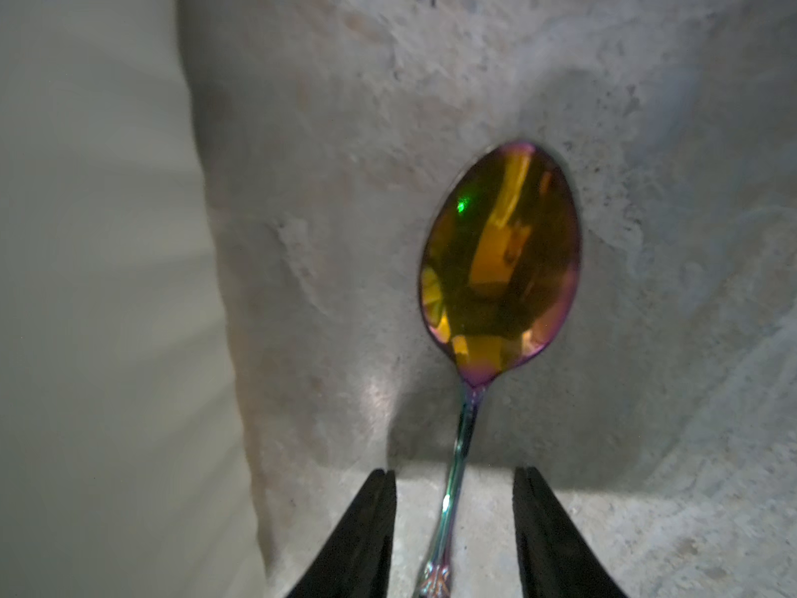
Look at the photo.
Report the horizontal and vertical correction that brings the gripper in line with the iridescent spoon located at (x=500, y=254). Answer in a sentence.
The move is 1.2 cm to the right and 6.2 cm up.
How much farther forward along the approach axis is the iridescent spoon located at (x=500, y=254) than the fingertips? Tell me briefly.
Something like 1.0 cm.
